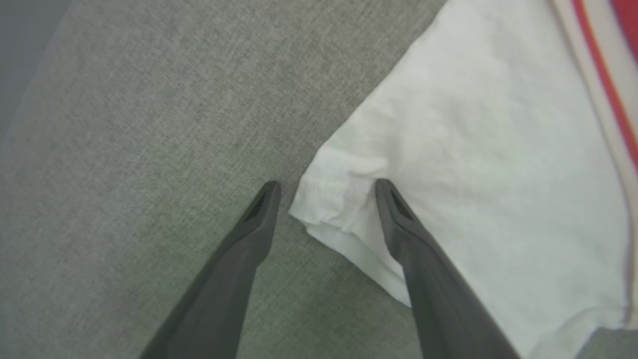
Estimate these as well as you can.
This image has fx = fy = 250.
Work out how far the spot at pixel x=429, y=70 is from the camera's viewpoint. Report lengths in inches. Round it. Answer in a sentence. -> The z-distance from the camera to the spot at pixel x=429, y=70 is 4 inches.
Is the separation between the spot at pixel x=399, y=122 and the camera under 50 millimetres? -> No
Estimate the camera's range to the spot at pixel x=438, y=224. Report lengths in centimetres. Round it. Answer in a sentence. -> From the lens, the spot at pixel x=438, y=224 is about 10 centimetres away.
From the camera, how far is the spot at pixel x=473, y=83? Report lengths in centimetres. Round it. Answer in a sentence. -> The camera is separated from the spot at pixel x=473, y=83 by 10 centimetres.
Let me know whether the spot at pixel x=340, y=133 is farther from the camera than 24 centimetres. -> No
